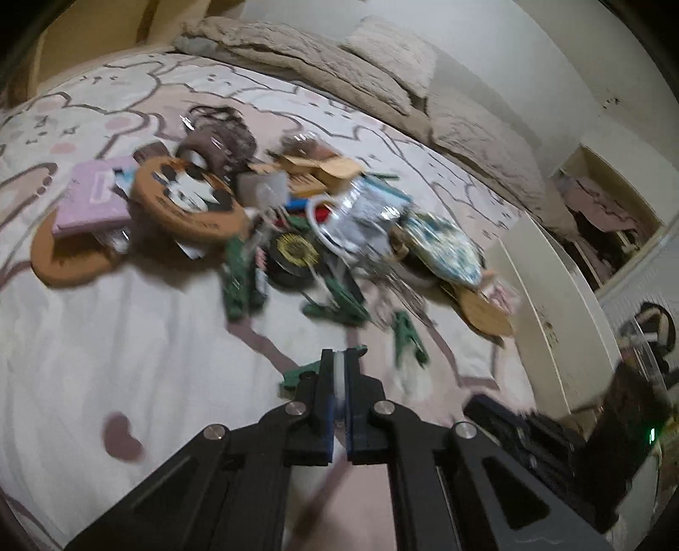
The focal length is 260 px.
Q1. Of point (x=370, y=292) and point (x=379, y=185), which is a longer way from the camera? Use a full sentence.
A1. Of the pair point (x=370, y=292) and point (x=379, y=185), the one farther out is point (x=379, y=185).

Q2. Of point (x=391, y=90) and point (x=394, y=192), which is a longer way from the camera? Use a full sentence.
A2. Of the pair point (x=391, y=90) and point (x=394, y=192), the one farther out is point (x=391, y=90).

Q3. Of point (x=142, y=174) and point (x=371, y=113), which is a longer way from the camera? Use a full sentence.
A3. Of the pair point (x=142, y=174) and point (x=371, y=113), the one farther out is point (x=371, y=113).

Q4. What's the range from the camera to point (x=163, y=400)? Use a full sentence.
A4. Point (x=163, y=400) sits 11 centimetres from the camera.

Q5. Not the pixel distance, the real one: how far is point (x=391, y=90) from point (x=370, y=292)? Use a full sentence.
A5. The direct distance between point (x=391, y=90) and point (x=370, y=292) works out to 83 centimetres.

Q6. I want to know how far point (x=371, y=113) is from point (x=379, y=185). Use a full sentence.
A6. The Euclidean distance from point (x=371, y=113) to point (x=379, y=185) measures 61 centimetres.

